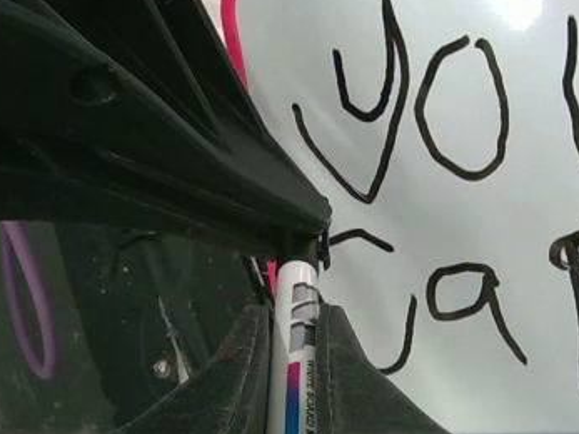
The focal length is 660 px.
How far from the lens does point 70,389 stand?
17.25 inches

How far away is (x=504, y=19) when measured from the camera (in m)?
0.203

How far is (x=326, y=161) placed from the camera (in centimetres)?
24.1

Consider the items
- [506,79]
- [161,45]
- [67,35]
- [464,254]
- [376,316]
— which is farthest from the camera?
[376,316]

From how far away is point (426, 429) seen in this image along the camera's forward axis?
0.083 meters

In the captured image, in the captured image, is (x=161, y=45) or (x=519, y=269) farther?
(x=519, y=269)

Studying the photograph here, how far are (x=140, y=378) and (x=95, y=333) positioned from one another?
0.047 meters

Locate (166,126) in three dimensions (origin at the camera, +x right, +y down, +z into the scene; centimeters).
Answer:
(-2.4, -1.8, 13.3)

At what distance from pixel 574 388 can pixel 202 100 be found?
17.1 cm

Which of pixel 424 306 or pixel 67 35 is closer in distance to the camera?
pixel 67 35

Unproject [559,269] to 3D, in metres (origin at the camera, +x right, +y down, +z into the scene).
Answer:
(0.094, 0.018, 0.221)

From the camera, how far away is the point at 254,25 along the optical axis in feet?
0.772

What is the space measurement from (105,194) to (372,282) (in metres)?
0.133

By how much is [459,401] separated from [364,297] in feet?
0.182

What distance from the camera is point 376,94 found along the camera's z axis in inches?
8.92

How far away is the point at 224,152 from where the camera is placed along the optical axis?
152 mm

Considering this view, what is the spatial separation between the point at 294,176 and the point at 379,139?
0.211ft

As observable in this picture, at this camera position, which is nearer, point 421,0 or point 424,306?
point 421,0

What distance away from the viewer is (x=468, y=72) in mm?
212

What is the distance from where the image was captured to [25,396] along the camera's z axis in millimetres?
452

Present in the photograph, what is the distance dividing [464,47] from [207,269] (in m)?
0.248

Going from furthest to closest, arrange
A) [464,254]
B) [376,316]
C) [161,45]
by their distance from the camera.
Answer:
1. [376,316]
2. [464,254]
3. [161,45]

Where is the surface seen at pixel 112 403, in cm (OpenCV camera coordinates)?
(-11.3, 11.9, 42.3)
